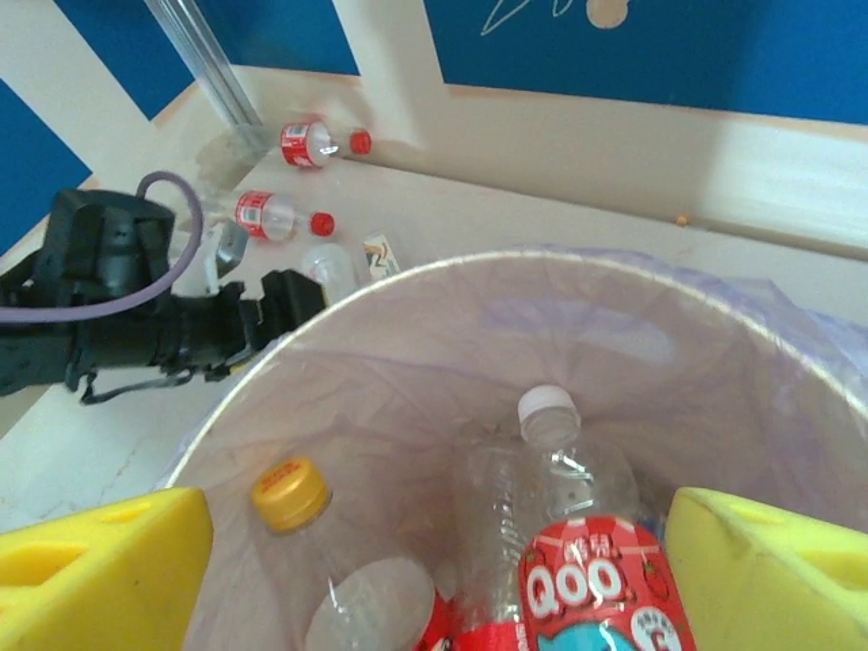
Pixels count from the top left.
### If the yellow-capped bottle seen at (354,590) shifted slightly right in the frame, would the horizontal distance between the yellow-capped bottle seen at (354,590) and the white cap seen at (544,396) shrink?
yes

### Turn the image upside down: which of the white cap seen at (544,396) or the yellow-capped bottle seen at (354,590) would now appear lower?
the white cap

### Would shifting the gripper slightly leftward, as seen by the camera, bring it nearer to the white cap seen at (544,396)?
no

